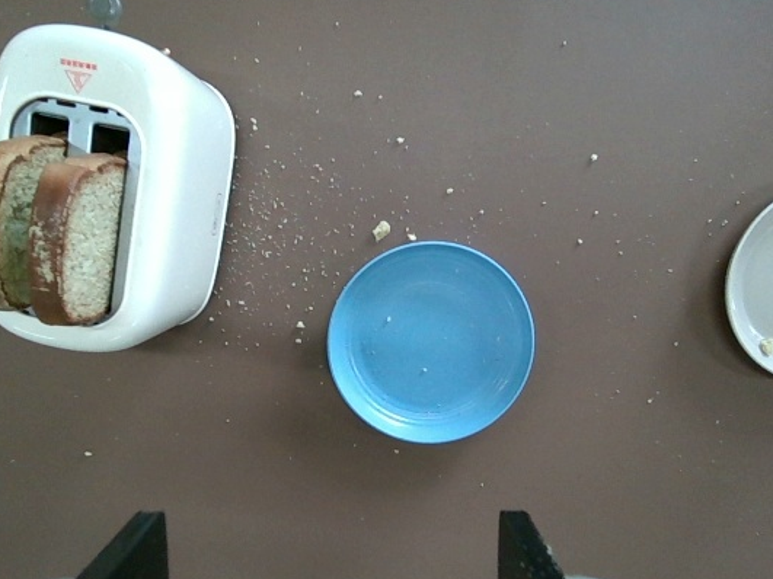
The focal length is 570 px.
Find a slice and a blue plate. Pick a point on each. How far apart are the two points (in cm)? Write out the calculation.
Slice: at (79, 195), depth: about 32.4 cm
Blue plate: at (431, 325), depth: about 55.3 cm
Gap across the image: about 24.2 cm
Depth gap = 55.3 - 32.4 = 22.9 cm
Distance = sqrt(gap across the image^2 + depth gap^2) = sqrt(24.2^2 + 22.9^2) = 33.3 cm
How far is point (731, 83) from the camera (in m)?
0.520
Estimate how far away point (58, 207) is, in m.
0.312
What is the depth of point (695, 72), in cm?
51.8
